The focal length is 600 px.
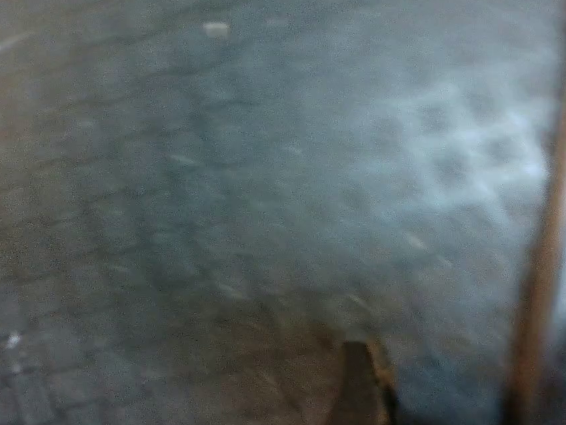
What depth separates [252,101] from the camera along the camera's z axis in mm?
135

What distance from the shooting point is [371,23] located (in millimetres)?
133

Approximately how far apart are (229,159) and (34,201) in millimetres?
47

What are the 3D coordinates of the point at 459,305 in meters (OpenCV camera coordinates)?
(0.038, 0.020, 0.128)

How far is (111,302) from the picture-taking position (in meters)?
0.138

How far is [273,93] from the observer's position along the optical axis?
13.5 cm

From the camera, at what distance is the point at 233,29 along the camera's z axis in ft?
0.448

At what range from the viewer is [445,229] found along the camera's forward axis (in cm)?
12.9

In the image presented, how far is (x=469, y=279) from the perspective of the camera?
0.128 meters

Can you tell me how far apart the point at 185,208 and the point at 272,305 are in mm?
29

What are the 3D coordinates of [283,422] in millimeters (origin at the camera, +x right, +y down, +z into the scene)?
(0, 47, 133)

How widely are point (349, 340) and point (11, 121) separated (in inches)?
3.64

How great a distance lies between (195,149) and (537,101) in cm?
7.4

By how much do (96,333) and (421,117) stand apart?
8.7cm

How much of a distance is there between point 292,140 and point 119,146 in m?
0.040

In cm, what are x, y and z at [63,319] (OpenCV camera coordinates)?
(-5.0, 2.5, 13.9)

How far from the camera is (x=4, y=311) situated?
0.463ft

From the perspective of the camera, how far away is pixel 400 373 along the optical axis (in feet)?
0.426
